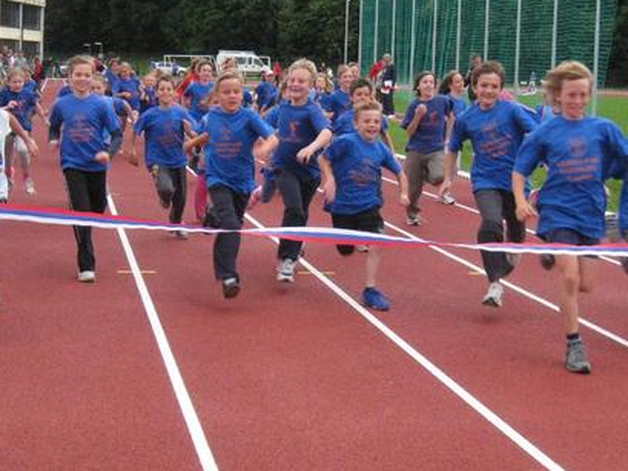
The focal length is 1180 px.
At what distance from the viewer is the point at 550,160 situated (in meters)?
7.61

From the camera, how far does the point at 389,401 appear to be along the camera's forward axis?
6481mm

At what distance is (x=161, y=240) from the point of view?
12034mm

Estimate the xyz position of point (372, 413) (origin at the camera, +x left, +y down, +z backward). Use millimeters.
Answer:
(-309, 941, -6245)

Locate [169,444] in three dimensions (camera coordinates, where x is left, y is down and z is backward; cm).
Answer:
(69, 100, -568)

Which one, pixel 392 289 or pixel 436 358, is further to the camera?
pixel 392 289

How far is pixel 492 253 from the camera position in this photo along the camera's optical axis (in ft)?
29.1

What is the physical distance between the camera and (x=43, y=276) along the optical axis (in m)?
9.84

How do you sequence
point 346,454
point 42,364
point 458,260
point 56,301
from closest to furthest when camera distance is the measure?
1. point 346,454
2. point 42,364
3. point 56,301
4. point 458,260

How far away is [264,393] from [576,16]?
12.3m

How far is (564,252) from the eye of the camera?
7.11 metres

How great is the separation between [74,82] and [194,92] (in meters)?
6.29

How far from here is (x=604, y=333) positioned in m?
8.35

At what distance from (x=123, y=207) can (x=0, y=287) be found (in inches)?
217

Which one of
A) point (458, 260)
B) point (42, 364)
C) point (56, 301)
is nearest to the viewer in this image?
point (42, 364)

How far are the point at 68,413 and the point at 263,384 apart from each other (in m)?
1.17

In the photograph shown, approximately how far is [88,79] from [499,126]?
3.65 meters

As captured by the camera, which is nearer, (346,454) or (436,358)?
(346,454)

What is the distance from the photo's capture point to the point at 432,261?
11169mm

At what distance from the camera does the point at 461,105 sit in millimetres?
14398

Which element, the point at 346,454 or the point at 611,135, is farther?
the point at 611,135

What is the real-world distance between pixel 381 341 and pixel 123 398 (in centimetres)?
210

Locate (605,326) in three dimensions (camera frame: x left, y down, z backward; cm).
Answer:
(-213, 66, -861)
